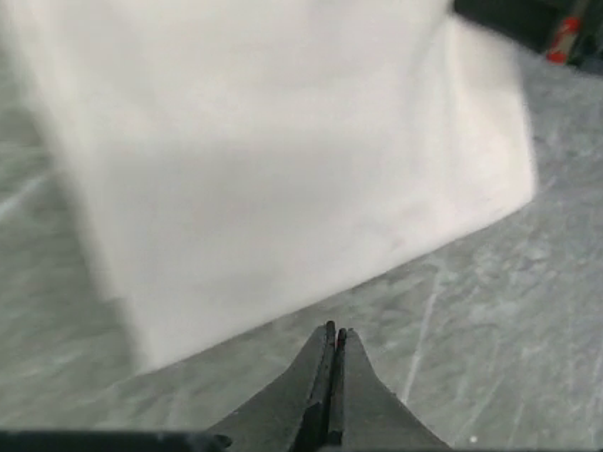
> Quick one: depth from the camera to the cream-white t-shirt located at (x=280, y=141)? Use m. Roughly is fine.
The z-distance from the camera to the cream-white t-shirt located at (x=280, y=141) is 0.30 m.
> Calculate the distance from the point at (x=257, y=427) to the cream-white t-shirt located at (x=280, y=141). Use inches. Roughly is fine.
In the real scene, the point at (x=257, y=427) and the cream-white t-shirt located at (x=280, y=141) are separated by 9 in, point to point.
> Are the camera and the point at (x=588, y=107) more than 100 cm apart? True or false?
False
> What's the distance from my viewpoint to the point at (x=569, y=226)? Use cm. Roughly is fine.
The point at (x=569, y=226) is at a depth of 42 cm.
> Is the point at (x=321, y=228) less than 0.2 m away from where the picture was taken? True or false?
False
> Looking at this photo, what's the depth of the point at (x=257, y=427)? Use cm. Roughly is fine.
The camera sees the point at (x=257, y=427) at a depth of 8 cm.
